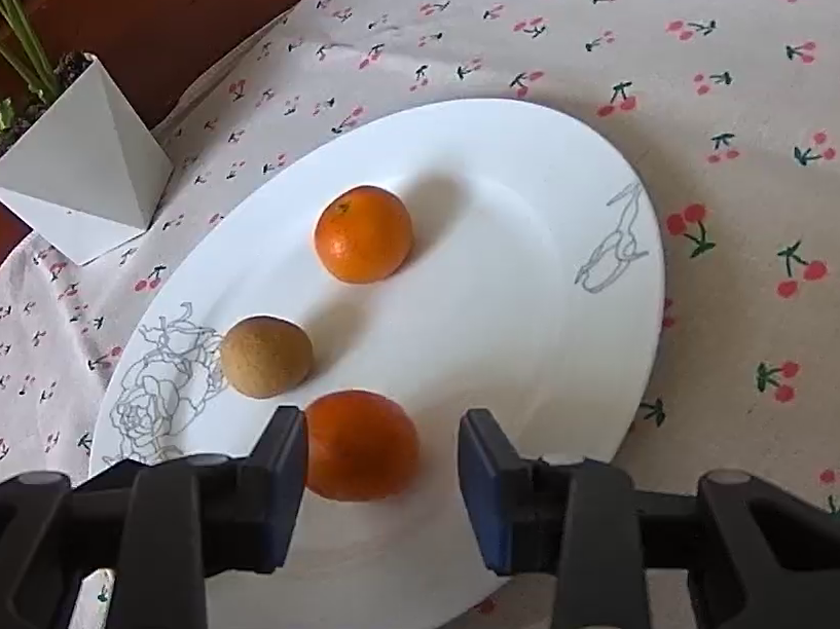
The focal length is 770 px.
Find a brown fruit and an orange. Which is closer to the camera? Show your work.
Brown fruit: at (262, 350), depth: about 23.2 cm
Orange: at (360, 434), depth: about 18.1 cm
Compare the depths: 18.1 < 23.2
Closer to the camera: orange
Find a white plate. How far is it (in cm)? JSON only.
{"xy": [519, 308], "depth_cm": 21.4}
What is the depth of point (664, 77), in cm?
24.8
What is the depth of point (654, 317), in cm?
17.5
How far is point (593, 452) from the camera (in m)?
0.162
